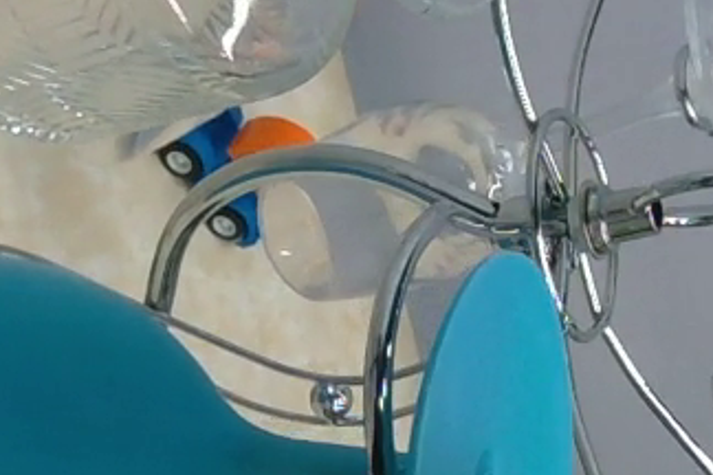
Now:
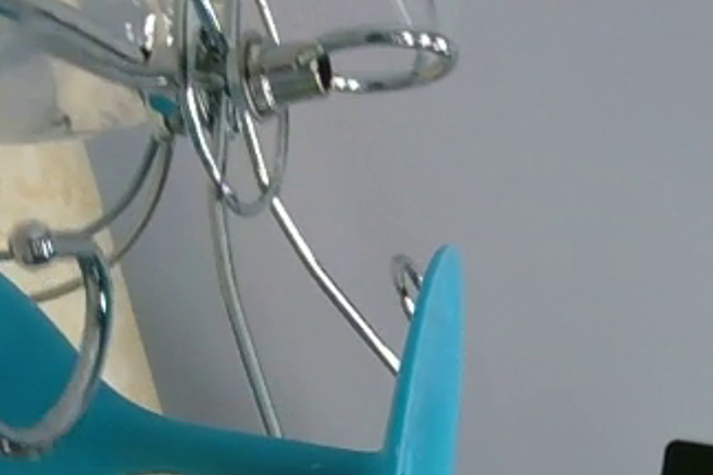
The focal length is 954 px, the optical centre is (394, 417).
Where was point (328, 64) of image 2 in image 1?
[660, 206]
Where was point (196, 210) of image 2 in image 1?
hidden
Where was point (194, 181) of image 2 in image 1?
hidden
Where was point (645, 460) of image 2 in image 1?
out of view
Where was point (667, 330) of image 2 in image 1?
out of view
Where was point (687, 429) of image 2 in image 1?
out of view
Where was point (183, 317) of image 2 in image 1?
hidden
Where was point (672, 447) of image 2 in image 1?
out of view
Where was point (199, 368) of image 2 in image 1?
out of view
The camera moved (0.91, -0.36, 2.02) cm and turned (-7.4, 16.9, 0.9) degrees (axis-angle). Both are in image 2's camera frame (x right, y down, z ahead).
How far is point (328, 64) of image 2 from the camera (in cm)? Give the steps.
Match in image 1: (660, 206)
Lens distortion: small
Without the rotation = (660, 206) rotated by (7.4, -16.9, -0.9) degrees = (372, 80)
Disparity in x = 372 − 328 = 44 px
Pixels from centre = 372 − 394 = -22 px
Depth = (focal length × move right − pixels from centre × move ahead) / disparity = (954 × 0.91 − (-22) × 2.02) / 44 = (868.14 − (-44.44)) / 44 = 912.58 / 44 = 20.7 cm
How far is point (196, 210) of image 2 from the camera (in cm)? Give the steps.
Match in image 1: hidden, so can't triangulate
Depth by eye ≈ 77.4 cm
